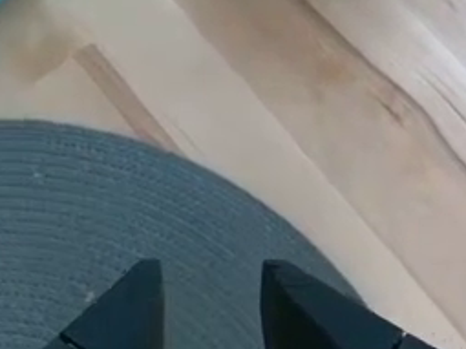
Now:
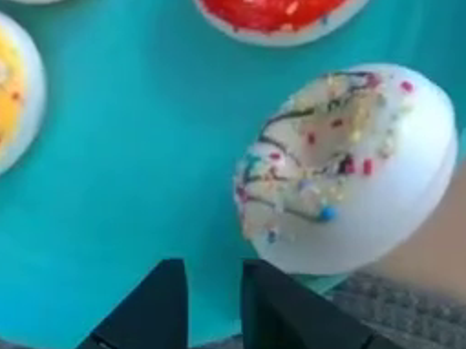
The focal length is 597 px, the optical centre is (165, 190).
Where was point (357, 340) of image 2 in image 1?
on the gripper
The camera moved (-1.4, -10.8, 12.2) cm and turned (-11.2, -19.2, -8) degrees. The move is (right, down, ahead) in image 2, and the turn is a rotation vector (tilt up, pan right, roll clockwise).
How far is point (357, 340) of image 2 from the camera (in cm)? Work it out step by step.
In image 1: it moves with the camera, so can't triangulate
Estimated depth ≈ 7.4 cm
